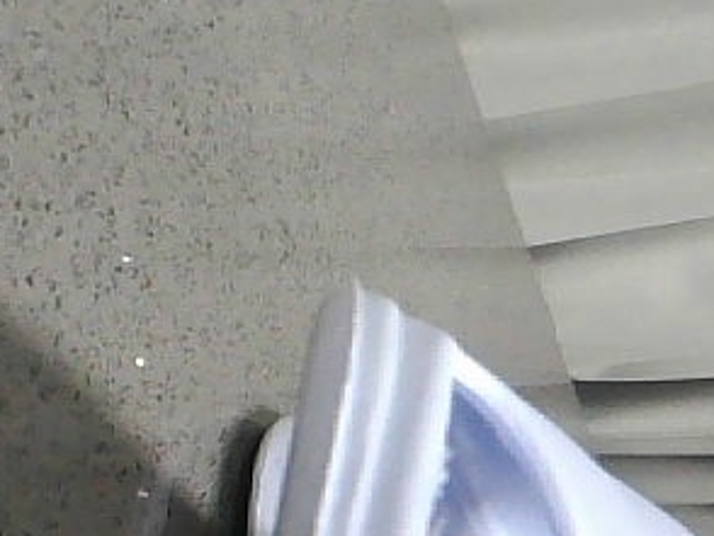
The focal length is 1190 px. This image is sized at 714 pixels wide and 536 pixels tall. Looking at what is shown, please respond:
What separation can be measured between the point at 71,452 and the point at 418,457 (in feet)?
0.664

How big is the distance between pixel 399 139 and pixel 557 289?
0.347 meters

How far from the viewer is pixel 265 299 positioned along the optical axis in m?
0.396

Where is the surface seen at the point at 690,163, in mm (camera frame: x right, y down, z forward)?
(198, -61, 727)

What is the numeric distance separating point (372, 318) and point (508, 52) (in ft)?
1.914

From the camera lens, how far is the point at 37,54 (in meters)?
0.283

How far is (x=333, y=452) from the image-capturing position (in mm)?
93

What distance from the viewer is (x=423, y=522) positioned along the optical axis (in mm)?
94

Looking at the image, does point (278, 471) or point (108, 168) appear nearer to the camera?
point (108, 168)

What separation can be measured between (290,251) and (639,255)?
0.468 metres

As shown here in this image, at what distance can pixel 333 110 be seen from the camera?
47.3 cm

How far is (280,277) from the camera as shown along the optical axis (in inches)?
16.09

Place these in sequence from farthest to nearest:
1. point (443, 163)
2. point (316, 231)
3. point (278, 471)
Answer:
point (443, 163) → point (316, 231) → point (278, 471)

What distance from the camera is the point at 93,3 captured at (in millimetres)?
308

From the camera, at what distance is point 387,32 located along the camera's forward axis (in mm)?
543

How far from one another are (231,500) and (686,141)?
17.94 inches

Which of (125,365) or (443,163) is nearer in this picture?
(125,365)

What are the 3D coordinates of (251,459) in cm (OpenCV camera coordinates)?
(-3.3, 6.1, 37.4)

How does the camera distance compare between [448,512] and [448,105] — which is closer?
[448,512]

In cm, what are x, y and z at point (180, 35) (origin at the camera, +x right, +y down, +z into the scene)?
(-5.2, -6.8, 35.3)

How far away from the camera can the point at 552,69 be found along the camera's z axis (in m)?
0.672

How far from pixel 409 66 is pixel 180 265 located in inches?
10.23

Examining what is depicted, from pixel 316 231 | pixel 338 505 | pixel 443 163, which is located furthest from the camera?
pixel 443 163
